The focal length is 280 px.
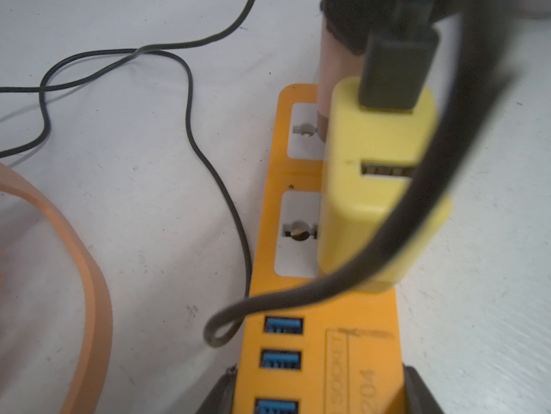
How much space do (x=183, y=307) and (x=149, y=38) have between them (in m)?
0.215

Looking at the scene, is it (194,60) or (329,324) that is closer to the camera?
(329,324)

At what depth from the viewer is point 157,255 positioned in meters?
0.139

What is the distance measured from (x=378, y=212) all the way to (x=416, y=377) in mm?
52

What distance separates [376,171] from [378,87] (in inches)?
0.82

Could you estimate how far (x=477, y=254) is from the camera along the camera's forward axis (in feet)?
0.438

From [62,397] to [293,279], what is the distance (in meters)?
0.100

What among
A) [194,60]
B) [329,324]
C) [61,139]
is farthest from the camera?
[194,60]

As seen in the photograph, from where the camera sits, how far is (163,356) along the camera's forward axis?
0.382ft

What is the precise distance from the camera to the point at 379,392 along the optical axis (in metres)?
0.082

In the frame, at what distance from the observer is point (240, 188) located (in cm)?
15.7

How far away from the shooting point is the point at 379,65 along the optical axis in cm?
7.1

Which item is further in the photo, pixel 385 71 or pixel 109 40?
pixel 109 40

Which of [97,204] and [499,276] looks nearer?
[499,276]

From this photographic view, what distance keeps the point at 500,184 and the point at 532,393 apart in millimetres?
94

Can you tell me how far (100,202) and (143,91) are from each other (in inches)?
3.45

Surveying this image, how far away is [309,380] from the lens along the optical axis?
85 mm

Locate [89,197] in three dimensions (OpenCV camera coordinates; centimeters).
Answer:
(-10.3, -0.5, 15.8)

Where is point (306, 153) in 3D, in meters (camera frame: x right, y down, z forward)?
(0.015, -0.024, 0.136)

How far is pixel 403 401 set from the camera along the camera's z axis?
0.264 ft

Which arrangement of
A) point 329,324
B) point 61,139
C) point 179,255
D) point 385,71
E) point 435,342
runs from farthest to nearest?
point 61,139 > point 179,255 > point 435,342 > point 329,324 > point 385,71

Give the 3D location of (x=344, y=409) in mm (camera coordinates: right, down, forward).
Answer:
(20, 54, 80)

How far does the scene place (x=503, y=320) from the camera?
119 mm
